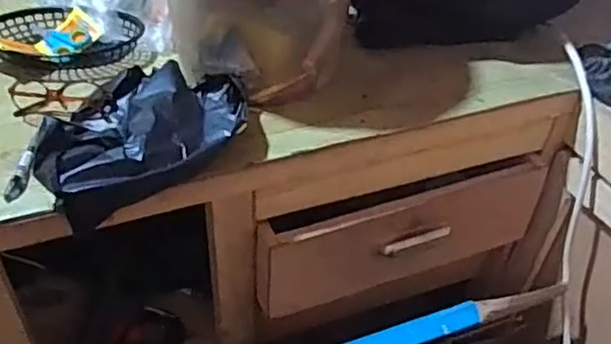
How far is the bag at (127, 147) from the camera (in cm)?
68.5
